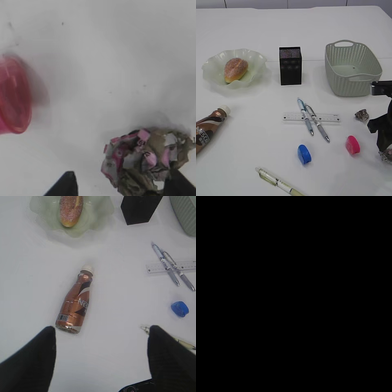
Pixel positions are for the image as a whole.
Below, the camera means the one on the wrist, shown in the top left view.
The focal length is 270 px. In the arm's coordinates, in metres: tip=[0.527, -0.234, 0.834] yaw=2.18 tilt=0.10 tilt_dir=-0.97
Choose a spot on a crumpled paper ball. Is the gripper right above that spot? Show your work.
Crumpled paper ball: pixel (145, 159)
Going straight down, the gripper lands at: (123, 144)
Offset right in the image ≈ 0.012 m
Offset up in the image ≈ -0.009 m
Image right, in the arm's axes = (cos(yaw), sin(yaw)) = (cos(2.18), sin(2.18)) = (-0.572, 0.820)
Image up, in the arm's axes = (-sin(yaw), cos(yaw)) = (-0.820, -0.572)
Move = offset right · image right + offset up · image up = 0.012 · (-0.572, 0.820) + (-0.009) · (-0.820, -0.572) = (0.001, 0.015) m
Goal = tip + move = (0.527, -0.234) + (0.001, 0.015) = (0.528, -0.219) m
Distance to move = √(0.001² + 0.015²) = 0.015 m
Lined up (within 0.02 m)? 0.015 < 0.02, so yes
